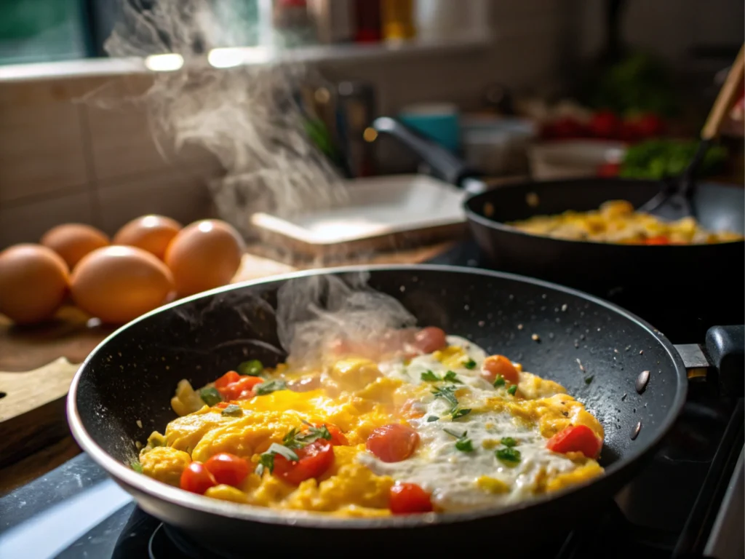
* **proximity winner the frying pan rim seen at (357, 523) vs the scrambled egg seen at (375, 407):** frying pan rim
* **sensor-to-brown egg seen at (120, 283) distance (mm):** 675
* **closer one (the white ceramic tray seen at (372, 216), the red cherry tomato seen at (305, 463)):** red cherry tomato
* **larger object (the red cherry tomato seen at (305, 463) vs the frying pan rim seen at (357, 523)):** frying pan rim
* **the scrambled egg seen at (375, 407) span (mm):** 227
* **the brown egg seen at (120, 283) width (mm):** 50
